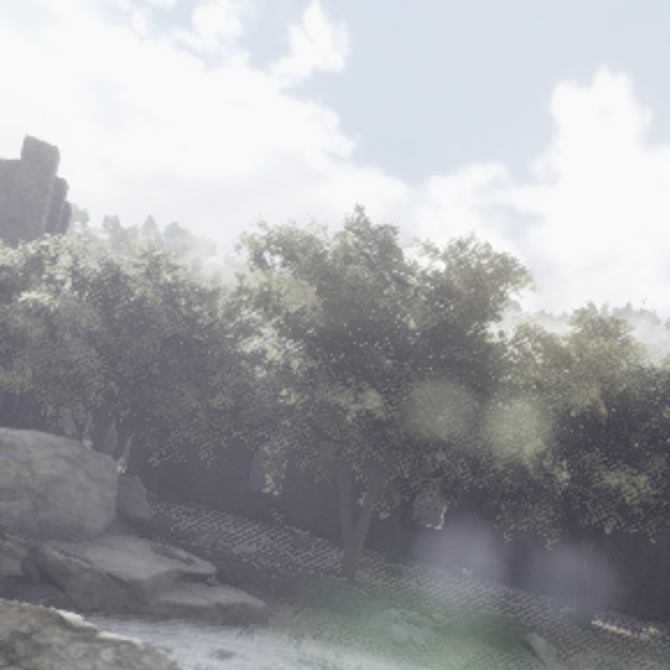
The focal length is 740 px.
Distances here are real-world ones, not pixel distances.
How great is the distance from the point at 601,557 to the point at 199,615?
15.2m

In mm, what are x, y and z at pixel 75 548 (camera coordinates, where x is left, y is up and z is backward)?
(6194, -5376, -19101)

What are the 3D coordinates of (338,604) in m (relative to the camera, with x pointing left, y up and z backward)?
(-0.06, -8.17, -21.75)

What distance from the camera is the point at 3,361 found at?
22.4 metres

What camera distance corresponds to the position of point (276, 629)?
19.6m

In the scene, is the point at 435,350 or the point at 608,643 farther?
the point at 608,643

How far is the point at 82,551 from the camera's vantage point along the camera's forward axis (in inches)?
750

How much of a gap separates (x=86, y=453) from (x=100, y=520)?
73.1 inches

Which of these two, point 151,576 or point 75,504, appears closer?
point 151,576

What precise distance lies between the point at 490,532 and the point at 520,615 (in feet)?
39.3

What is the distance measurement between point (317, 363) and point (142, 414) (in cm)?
786

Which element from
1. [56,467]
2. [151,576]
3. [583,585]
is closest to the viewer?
[151,576]

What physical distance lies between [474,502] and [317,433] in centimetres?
1432

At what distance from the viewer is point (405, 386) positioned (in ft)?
77.8

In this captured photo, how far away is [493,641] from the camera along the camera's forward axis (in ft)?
71.8

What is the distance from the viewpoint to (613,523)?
2440 centimetres

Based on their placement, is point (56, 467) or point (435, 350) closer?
point (56, 467)

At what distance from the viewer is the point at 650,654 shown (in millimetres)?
23802

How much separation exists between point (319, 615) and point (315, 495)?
1620cm

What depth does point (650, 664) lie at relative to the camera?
23.0 metres

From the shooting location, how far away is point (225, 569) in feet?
71.8

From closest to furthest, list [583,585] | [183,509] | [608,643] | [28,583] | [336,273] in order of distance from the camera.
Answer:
1. [28,583]
2. [336,273]
3. [608,643]
4. [583,585]
5. [183,509]

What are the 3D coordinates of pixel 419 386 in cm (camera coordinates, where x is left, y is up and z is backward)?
(-278, -177, -2408)
